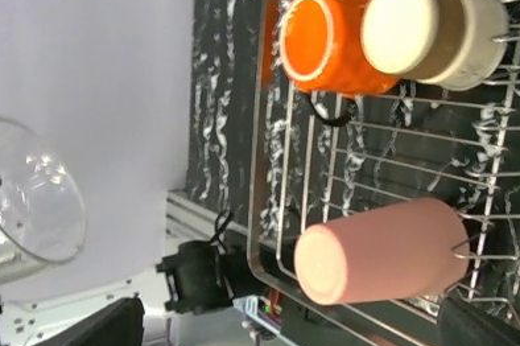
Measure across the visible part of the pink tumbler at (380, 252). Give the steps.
True span: about 7.1 cm
Endpoints: (377, 209), (385, 299)
Span in pixels = sqrt((385 - 377)^2 + (299 - 209)^2) = 90 px
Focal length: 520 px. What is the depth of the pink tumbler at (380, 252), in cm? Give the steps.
Distance from the camera = focal length * true span / span in pixels = 520 * 7.1 / 90 = 41.0 cm
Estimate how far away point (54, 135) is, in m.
0.788
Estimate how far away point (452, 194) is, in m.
0.473
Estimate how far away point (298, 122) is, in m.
0.628
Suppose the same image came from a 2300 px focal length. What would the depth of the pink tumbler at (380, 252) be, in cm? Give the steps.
Distance from the camera = focal length * true span / span in pixels = 2300 * 7.1 / 90 = 181.4 cm
